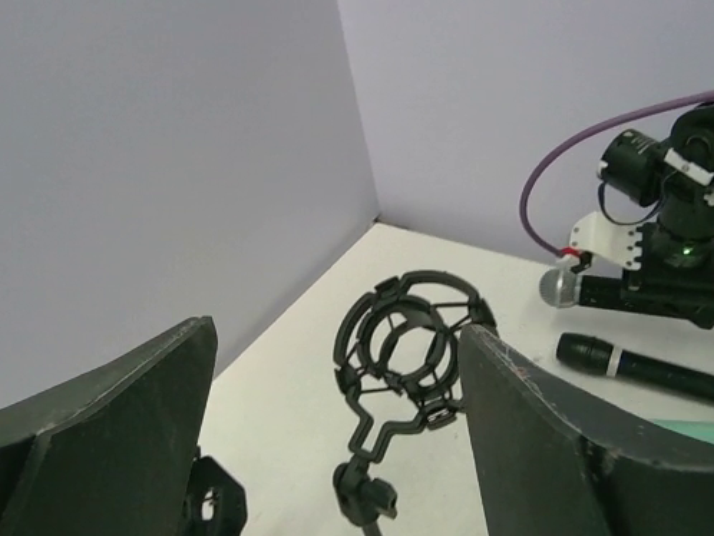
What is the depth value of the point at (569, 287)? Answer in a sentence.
The camera sees the point at (569, 287) at a depth of 656 mm.

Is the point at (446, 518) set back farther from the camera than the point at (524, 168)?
No.

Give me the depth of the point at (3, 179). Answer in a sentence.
The point at (3, 179) sits 534 mm from the camera.

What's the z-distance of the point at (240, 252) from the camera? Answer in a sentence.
The scene depth at the point at (240, 252) is 809 mm.

